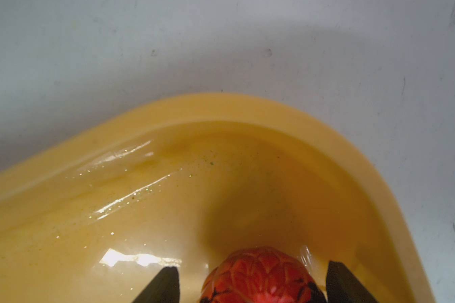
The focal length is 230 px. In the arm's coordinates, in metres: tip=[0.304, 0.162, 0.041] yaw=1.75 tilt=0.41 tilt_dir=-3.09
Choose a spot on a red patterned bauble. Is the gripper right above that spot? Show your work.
Red patterned bauble: at (261, 297)
Spot straight below the gripper: (240, 277)
Gap right in the image ≈ 0.004 m
Gap up in the image ≈ 0.006 m (measured parallel to the ground, though from here the point appears below the landing spot)
Image right, in the arm's axes = (cos(yaw), sin(yaw)) = (cos(1.75), sin(1.75)) = (-0.178, 0.984)
Image up, in the arm's axes = (-sin(yaw), cos(yaw)) = (-0.984, -0.178)
Move = gap right · image right + gap up · image up = 0.004 · (-0.178, 0.984) + 0.006 · (-0.984, -0.178) = (-0.007, 0.003) m
Goal = tip + move = (0.304, 0.162) + (-0.007, 0.003) = (0.297, 0.165) m
Distance to move = √((-0.007)² + 0.003²) = 0.008 m
Lined up (within 0.02 m)? 0.008 < 0.02, so yes
